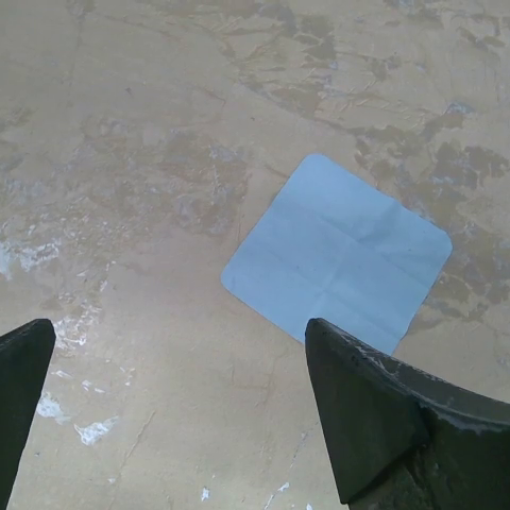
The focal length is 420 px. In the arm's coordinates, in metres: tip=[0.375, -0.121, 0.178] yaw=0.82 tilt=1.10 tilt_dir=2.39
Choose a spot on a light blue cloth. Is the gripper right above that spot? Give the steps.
Light blue cloth: at (336, 252)
Spot straight below the gripper: (186, 350)
Offset right in the picture ≈ 0.115 m
Offset up in the picture ≈ 0.073 m
Picture right, in the arm's axes = (cos(yaw), sin(yaw)) = (cos(0.82), sin(0.82)) = (0.682, 0.731)
Picture up, in the arm's axes = (-sin(yaw), cos(yaw)) = (-0.731, 0.682)
Move = offset right · picture right + offset up · picture up = 0.115 · (0.682, 0.731) + 0.073 · (-0.731, 0.682) = (0.025, 0.134) m
Goal = tip + move = (0.375, -0.121) + (0.025, 0.134) = (0.400, 0.013) m
Length of the move = √(0.025² + 0.134²) = 0.136 m
Lined up (within 0.02 m)? 0.136 ≥ 0.02, so no
